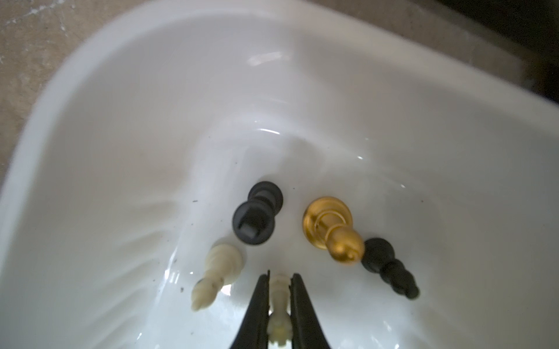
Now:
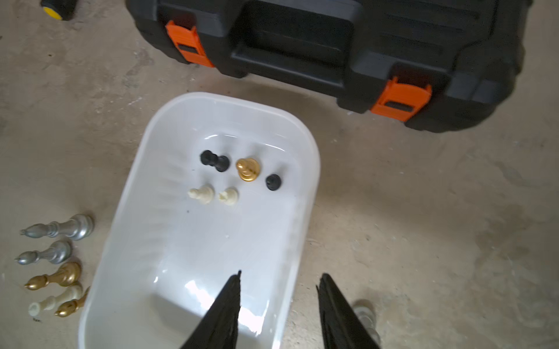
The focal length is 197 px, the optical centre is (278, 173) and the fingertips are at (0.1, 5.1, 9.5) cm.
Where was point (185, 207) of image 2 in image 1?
[174, 281]
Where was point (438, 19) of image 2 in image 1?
out of view
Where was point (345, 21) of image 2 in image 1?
out of view
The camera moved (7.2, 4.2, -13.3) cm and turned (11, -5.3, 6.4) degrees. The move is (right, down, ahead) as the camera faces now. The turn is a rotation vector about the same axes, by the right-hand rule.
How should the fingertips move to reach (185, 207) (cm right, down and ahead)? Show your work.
In image 1: (174, 281)
Lens distortion: small
Without the rotation = (174, 281) rotated by (-11, 5.3, -6.4) degrees = (199, 342)
Parallax in y = 342 - 207 = 135 px
Pixels from centre = 342 - 173 = 169 px
Depth = (focal length * move down - pixels from centre * move ahead) / parallax = (197 * 4.2 - 169 * (-13.3)) / 135 = (827.4 - (-2247.7)) / 135 = 3075.1 / 135 = 22.8 cm
Right of the camera ~ -10.8 cm
Down from the camera ~ 3.6 cm
From the fingertips = (right, down, depth) - fingertips = (-10.8, 3.6, 22.8) - (0.1, 5.1, 9.5) = (-10.9, -1.5, 13.3) cm
Between the fingers? no
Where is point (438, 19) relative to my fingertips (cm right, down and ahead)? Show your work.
In image 1: out of view, so can't triangulate
Depth ~ 15.6 cm
Right of the camera ~ 12.8 cm
Down from the camera ~ -11.5 cm
From the fingertips = (right, down, depth) - fingertips = (12.8, -11.5, 15.6) - (0.1, 5.1, 9.5) = (12.7, -16.6, 6.1) cm
Between the fingers? no
